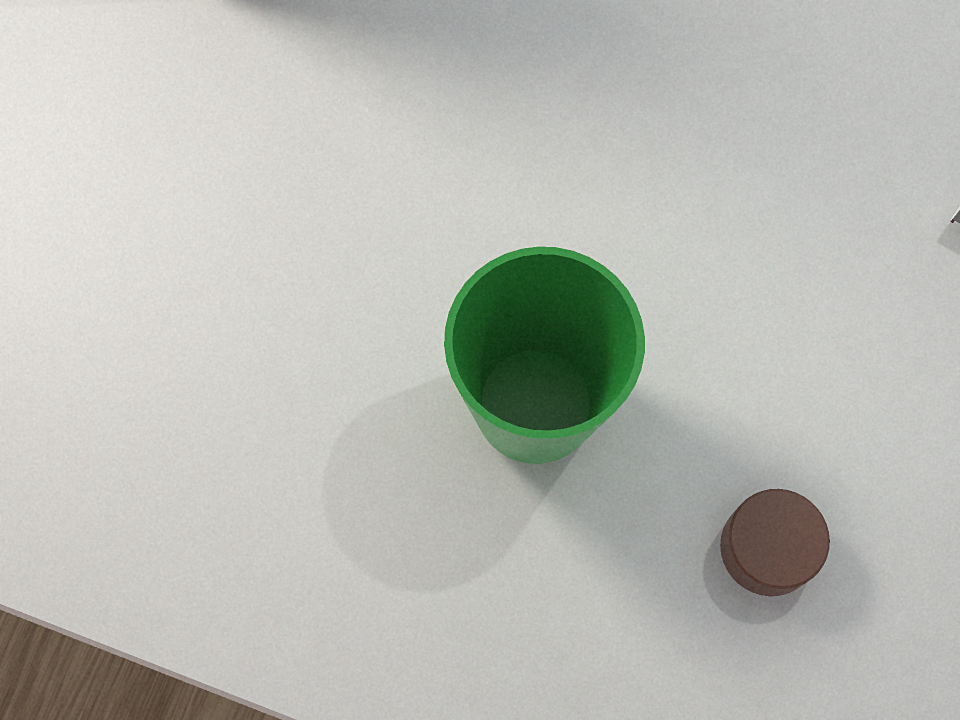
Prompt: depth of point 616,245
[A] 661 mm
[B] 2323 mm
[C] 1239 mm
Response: A

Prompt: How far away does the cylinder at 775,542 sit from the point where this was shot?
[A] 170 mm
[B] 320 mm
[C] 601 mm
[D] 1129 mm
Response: C

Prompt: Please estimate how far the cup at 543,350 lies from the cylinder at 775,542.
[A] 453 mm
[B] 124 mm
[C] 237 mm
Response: B

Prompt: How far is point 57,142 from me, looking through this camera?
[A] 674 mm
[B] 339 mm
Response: A

